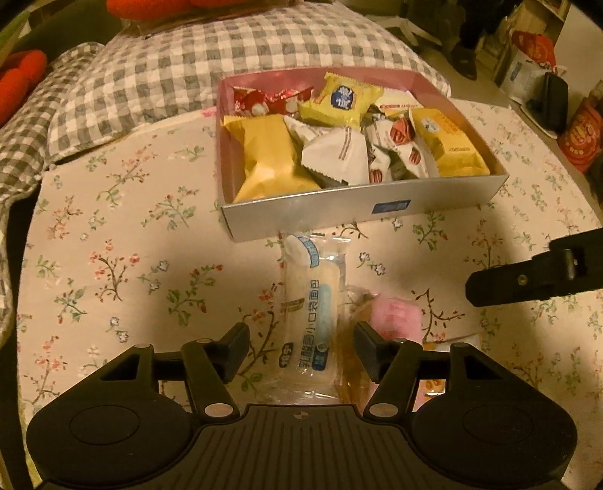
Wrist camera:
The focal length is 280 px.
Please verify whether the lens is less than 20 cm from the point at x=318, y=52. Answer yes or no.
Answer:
no
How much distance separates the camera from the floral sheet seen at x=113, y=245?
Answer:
20.5 cm
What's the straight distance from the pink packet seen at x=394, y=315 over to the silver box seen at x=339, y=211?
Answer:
8.5 cm
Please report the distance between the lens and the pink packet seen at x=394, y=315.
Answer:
16.4 cm
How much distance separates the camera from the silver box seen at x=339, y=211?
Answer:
20.4 cm
